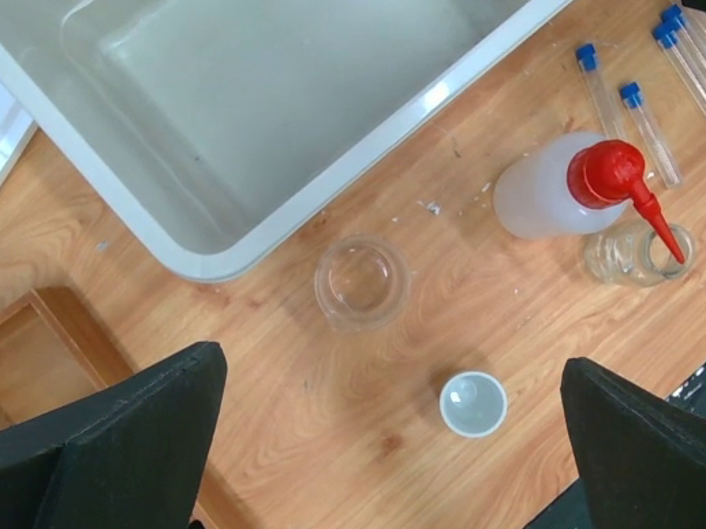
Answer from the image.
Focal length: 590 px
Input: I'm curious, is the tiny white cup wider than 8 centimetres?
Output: no
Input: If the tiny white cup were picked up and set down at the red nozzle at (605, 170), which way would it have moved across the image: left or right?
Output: right
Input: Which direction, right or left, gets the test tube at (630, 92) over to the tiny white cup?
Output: left
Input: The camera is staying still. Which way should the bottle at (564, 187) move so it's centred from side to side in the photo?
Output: left
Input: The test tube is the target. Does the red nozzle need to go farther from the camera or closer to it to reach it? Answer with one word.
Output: farther
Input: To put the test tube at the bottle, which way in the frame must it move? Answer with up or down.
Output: down
